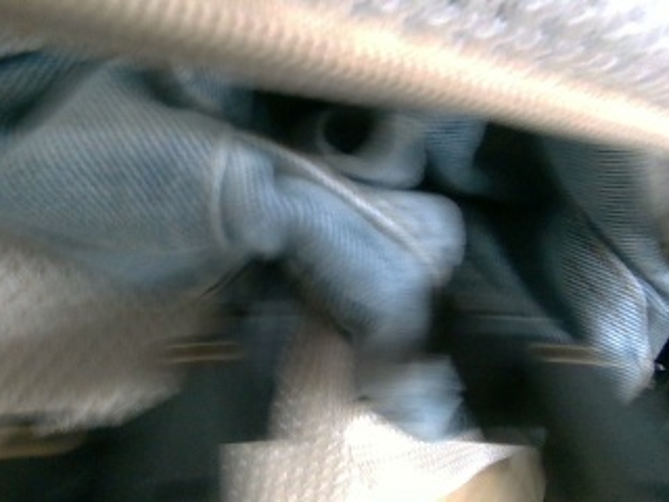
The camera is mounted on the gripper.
Q: distance the spot at x=47, y=107 and the spot at x=21, y=149
Use inches. Reply in plain English.
A: The straight-line distance between the spot at x=47, y=107 and the spot at x=21, y=149 is 0.3 inches.
Q: Report the depth value at the spot at x=456, y=304. Use inches. Reply in plain English.
A: The distance from the camera to the spot at x=456, y=304 is 3.2 inches.
Q: Depth check: which is nearer the camera, the spot at x=260, y=289 or the spot at x=47, y=107? Reply in plain English.
A: Comparing the spot at x=260, y=289 with the spot at x=47, y=107, the nearer to the camera is the spot at x=47, y=107.
Q: Estimate how far the spot at x=527, y=237 lies from the spot at x=260, y=243 in the physical scene. Use inches. Reply in plain English.
A: Taking depth into account, the spot at x=260, y=243 and the spot at x=527, y=237 are 2.3 inches apart.
Q: How far apart, point to point, are the spot at x=260, y=289 and the spot at x=189, y=241 in inches? Reply in plain English.
A: The 3D distance between the spot at x=260, y=289 and the spot at x=189, y=241 comes to 0.7 inches.
Q: How far away from the viewer does the spot at x=21, y=149 sit in inches? Reply in plain English.
A: In this image, the depth of the spot at x=21, y=149 is roughly 2.5 inches.
